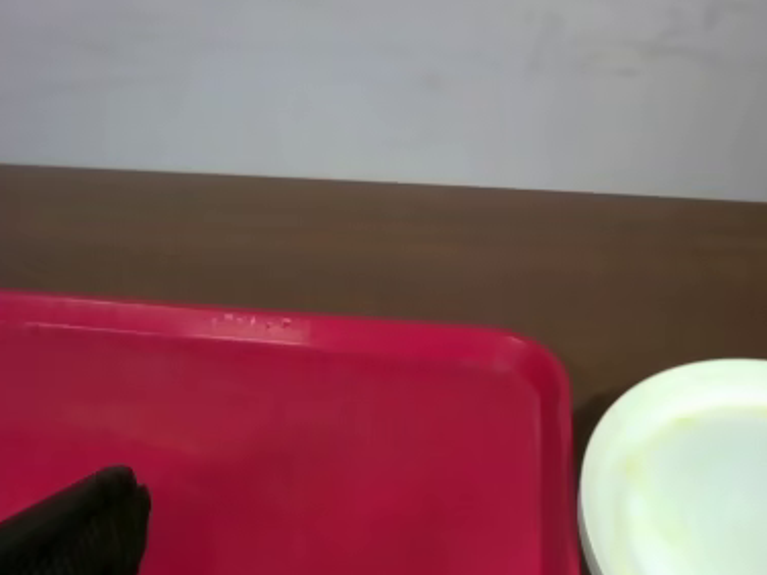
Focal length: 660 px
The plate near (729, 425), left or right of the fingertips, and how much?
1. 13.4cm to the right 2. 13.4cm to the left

1.

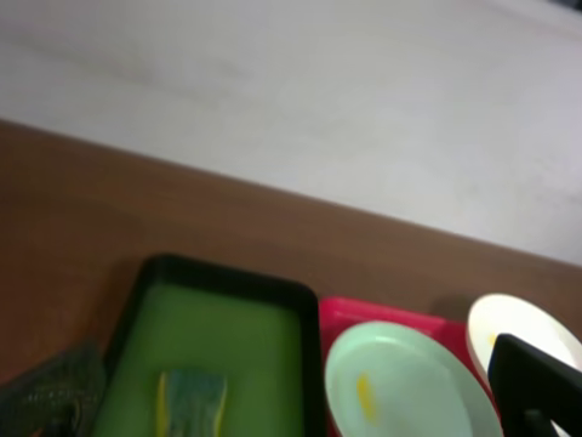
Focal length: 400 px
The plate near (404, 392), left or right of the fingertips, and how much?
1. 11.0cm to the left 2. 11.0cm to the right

2.

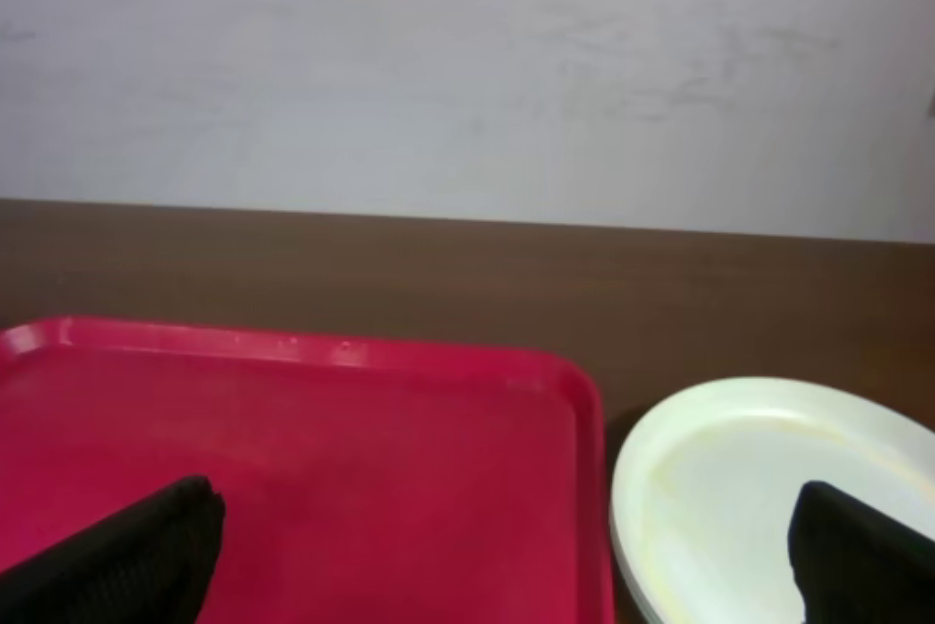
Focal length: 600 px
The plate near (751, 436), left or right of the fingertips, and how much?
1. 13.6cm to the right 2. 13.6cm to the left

1.

